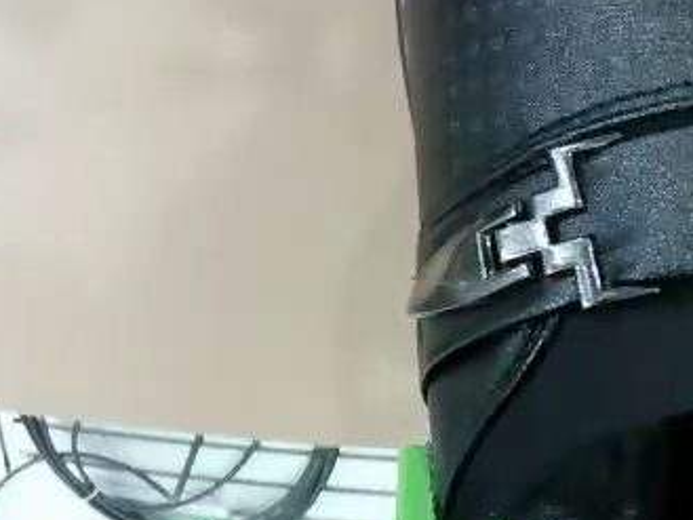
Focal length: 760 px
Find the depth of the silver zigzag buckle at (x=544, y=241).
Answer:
About 9.9 cm
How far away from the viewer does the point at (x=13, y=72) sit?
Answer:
About 32.8 cm
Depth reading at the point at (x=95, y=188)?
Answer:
About 34.0 cm
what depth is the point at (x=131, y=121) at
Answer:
About 32.8 cm
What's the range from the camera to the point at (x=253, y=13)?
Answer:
About 30.9 cm
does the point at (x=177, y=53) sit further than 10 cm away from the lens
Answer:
Yes
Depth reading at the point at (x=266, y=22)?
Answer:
About 30.9 cm
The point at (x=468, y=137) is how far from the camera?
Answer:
About 11.3 cm
